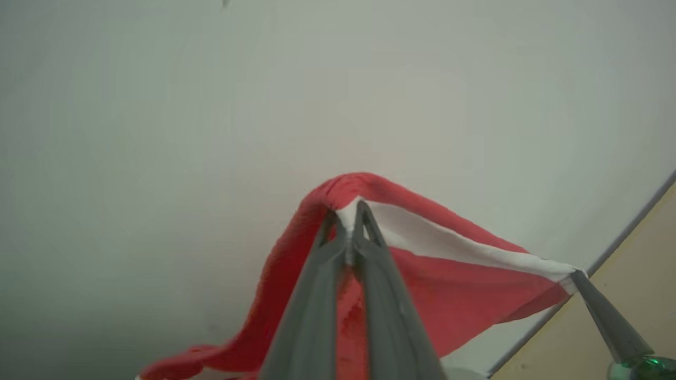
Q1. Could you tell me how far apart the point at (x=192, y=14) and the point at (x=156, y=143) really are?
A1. 114 mm

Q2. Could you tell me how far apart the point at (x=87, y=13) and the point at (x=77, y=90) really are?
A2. 57 mm

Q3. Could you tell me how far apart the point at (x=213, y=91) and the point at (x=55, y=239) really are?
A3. 205 mm

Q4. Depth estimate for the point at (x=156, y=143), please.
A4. 228 mm

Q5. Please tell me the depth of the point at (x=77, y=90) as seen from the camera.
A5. 187 mm

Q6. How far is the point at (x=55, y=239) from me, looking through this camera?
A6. 225 mm

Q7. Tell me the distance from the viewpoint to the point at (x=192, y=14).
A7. 197 mm

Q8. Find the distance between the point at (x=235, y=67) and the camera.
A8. 229 mm

